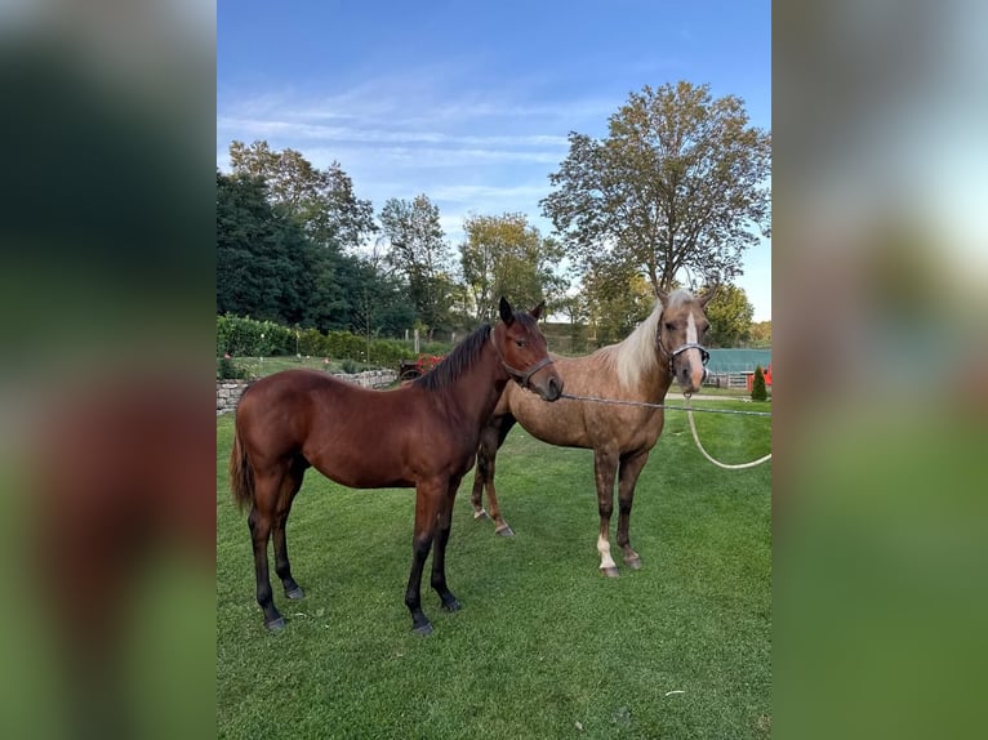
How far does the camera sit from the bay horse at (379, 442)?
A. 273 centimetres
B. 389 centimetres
A
